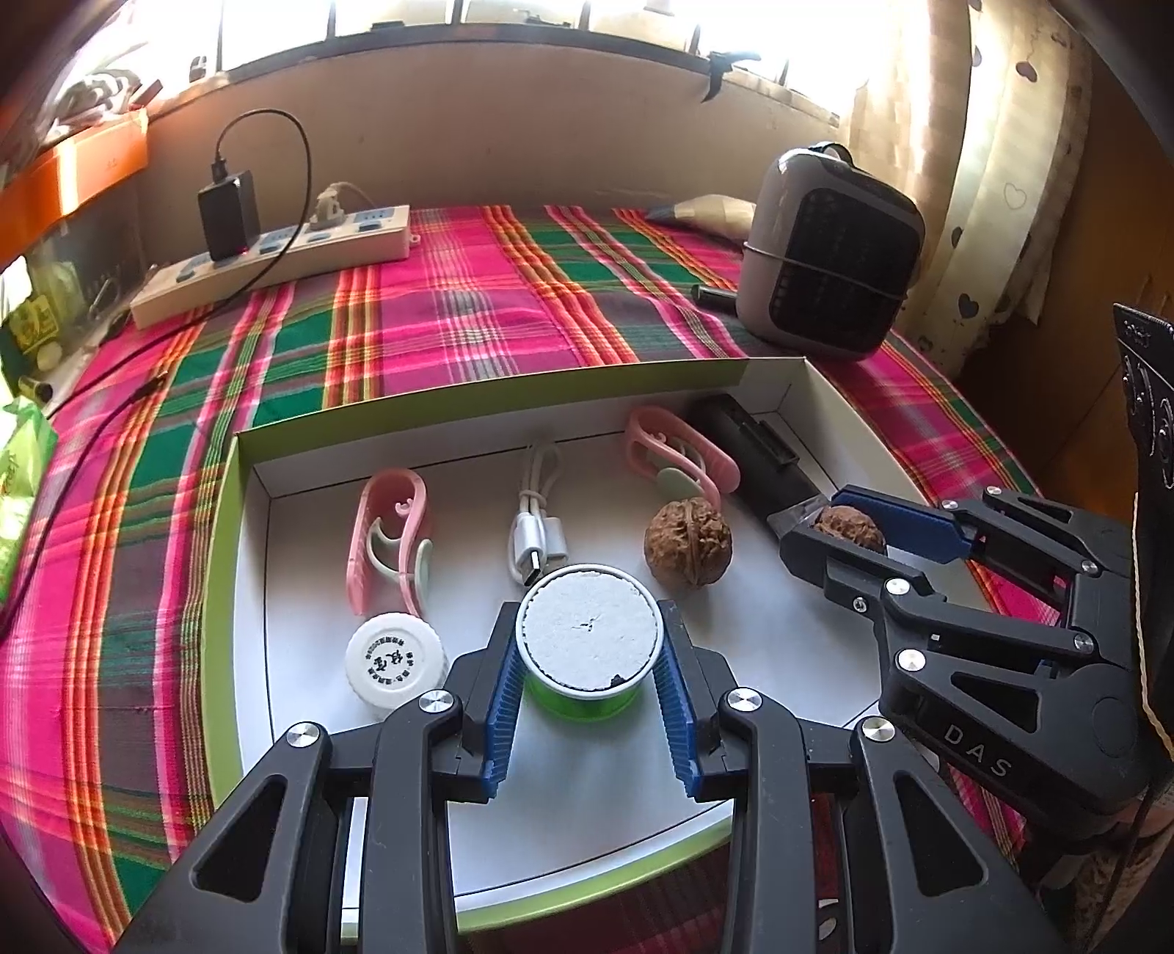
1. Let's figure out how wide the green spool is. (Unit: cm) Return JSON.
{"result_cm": 3.4}
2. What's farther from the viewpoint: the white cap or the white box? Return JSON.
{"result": "white box"}
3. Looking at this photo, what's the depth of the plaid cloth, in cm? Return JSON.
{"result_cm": 23.5}
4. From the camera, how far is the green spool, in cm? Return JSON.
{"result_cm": 9.8}
